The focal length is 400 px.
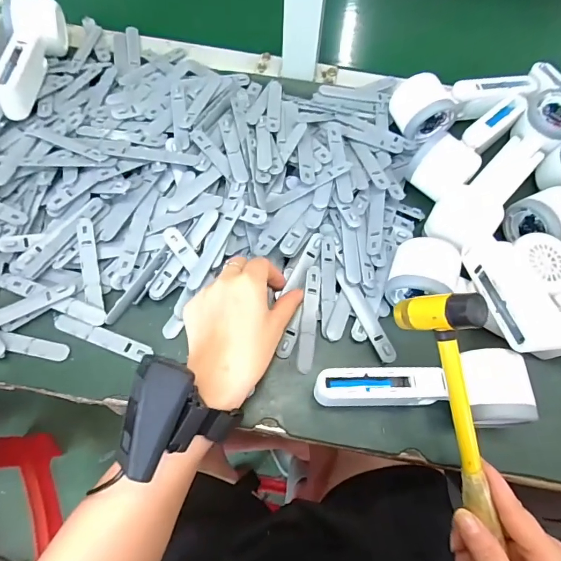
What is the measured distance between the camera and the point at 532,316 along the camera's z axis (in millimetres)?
351

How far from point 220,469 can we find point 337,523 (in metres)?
0.18

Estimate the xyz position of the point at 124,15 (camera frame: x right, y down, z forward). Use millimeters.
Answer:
(-471, -798, 1214)

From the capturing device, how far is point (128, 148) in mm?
398

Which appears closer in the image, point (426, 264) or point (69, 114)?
point (426, 264)

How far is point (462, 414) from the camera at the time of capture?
28.4 centimetres

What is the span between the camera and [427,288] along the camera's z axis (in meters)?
0.34

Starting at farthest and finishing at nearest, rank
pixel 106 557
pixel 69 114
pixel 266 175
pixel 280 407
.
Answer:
pixel 69 114 > pixel 266 175 > pixel 280 407 > pixel 106 557

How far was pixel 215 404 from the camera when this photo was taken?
27.2cm

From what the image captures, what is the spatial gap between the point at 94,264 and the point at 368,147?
0.30m

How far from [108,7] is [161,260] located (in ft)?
4.01

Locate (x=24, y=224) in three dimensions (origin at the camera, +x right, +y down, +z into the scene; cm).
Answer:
(-24.2, -5.3, 38.2)

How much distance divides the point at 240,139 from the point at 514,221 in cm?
29.2

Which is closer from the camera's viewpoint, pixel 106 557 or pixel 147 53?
pixel 106 557

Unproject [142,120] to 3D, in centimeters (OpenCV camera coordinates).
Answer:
(-14.9, -17.3, 43.6)

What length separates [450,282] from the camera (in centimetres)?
35.1

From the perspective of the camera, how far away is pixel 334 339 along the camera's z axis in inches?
14.22

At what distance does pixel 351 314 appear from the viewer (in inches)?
14.55

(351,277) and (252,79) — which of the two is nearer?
(351,277)

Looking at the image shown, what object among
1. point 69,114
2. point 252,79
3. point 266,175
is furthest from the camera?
point 252,79

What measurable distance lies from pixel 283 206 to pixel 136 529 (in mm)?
288

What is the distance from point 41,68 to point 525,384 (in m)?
0.58

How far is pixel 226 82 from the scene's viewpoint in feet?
1.54
